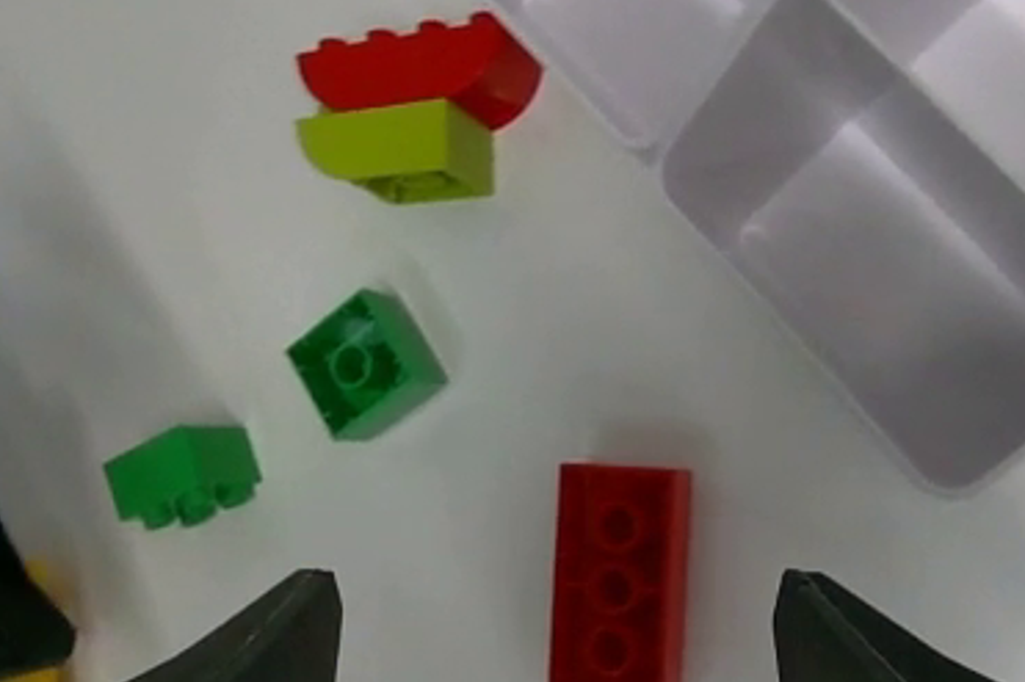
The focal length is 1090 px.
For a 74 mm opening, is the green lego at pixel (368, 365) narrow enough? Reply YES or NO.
YES
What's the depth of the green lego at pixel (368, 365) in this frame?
~307 mm
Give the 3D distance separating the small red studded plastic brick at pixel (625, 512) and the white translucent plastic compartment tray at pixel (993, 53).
~147 mm
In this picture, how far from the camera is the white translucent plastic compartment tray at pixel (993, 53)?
~269 mm
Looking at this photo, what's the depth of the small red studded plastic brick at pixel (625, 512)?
~282 mm
